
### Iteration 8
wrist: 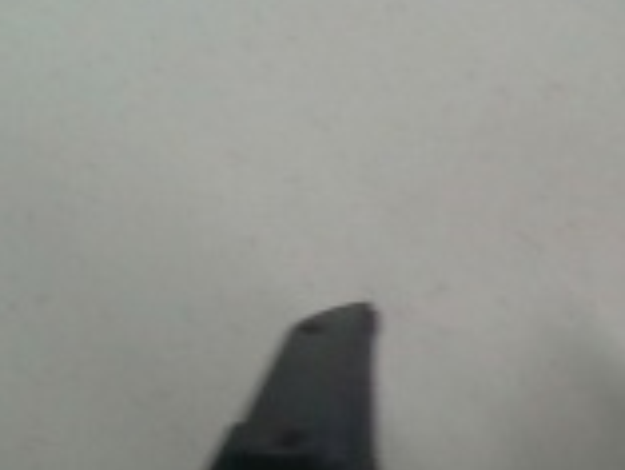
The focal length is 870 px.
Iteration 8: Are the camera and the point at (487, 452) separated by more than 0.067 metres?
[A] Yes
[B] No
A


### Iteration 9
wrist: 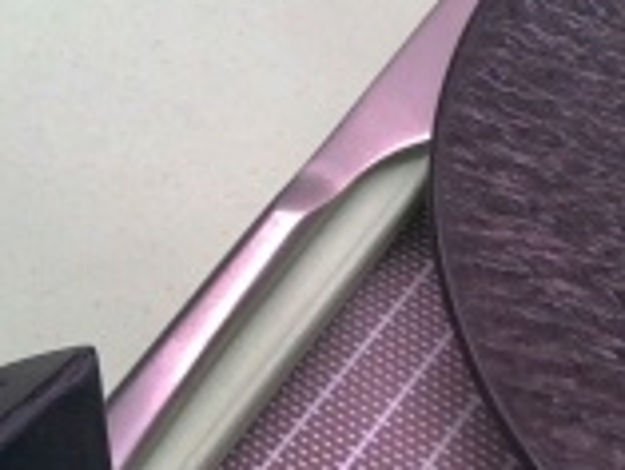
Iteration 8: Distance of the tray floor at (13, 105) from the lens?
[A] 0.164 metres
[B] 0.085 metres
A

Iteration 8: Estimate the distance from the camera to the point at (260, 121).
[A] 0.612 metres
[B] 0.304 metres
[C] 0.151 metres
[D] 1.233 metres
C

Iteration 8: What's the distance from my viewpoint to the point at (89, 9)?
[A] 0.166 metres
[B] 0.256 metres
A

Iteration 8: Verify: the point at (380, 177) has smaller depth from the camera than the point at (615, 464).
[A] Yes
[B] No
B

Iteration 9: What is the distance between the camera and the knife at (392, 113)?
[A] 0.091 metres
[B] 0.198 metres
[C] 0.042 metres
B

